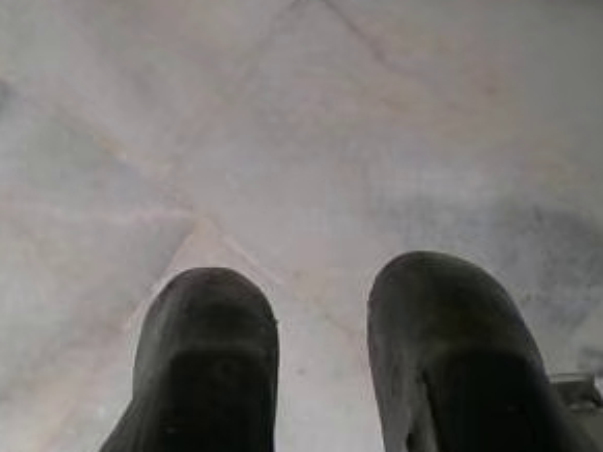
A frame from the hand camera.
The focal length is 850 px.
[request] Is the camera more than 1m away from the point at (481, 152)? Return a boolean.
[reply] False
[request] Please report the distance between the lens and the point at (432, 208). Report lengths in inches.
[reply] Around 25.8in.
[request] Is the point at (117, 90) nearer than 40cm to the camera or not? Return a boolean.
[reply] False
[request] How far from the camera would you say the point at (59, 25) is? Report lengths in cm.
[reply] Around 68.0cm.
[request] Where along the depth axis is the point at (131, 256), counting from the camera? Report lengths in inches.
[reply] Around 26.5in.
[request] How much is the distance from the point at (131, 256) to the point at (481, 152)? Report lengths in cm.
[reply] Around 28.5cm.
